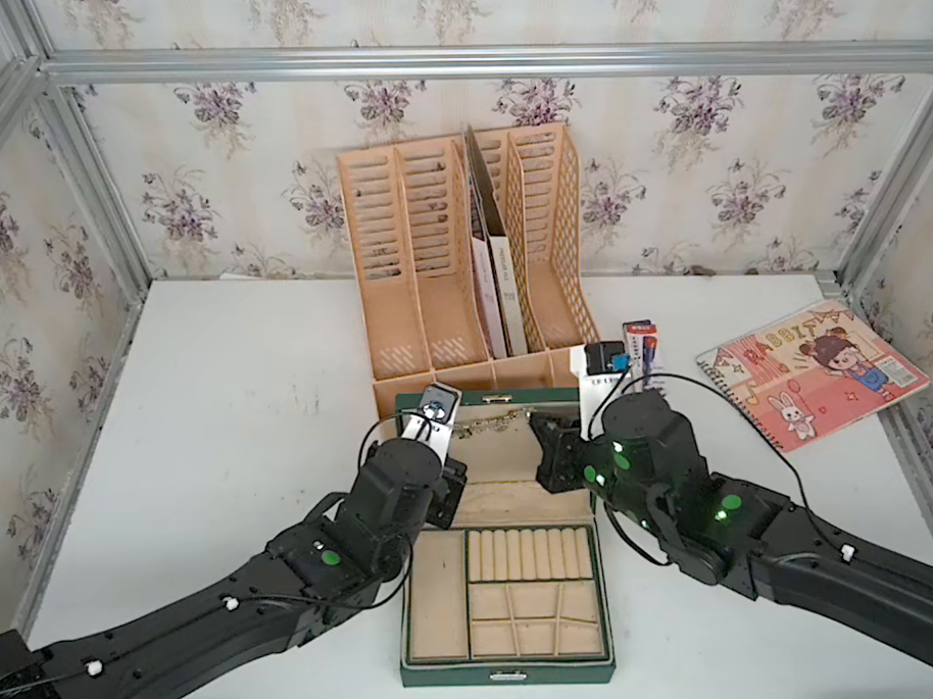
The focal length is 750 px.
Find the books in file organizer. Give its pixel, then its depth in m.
(499, 254), 0.868 m
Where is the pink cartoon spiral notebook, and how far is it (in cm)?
(809, 377), 110.3 cm
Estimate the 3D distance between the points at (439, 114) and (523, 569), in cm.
63.3
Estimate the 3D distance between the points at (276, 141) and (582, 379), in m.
0.639
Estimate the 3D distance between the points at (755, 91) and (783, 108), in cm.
5.0
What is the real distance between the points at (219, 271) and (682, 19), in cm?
80.5
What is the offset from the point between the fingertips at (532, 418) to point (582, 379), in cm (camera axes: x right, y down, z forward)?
4.0, -4.6, -9.0
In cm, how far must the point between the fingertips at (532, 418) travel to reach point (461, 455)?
11.7
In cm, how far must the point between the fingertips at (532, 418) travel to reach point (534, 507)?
16.4
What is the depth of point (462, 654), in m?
0.800
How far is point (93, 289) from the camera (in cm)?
113.6
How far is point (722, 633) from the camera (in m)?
0.860
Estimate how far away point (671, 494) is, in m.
0.595
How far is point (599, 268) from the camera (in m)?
1.259
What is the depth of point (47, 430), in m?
1.014
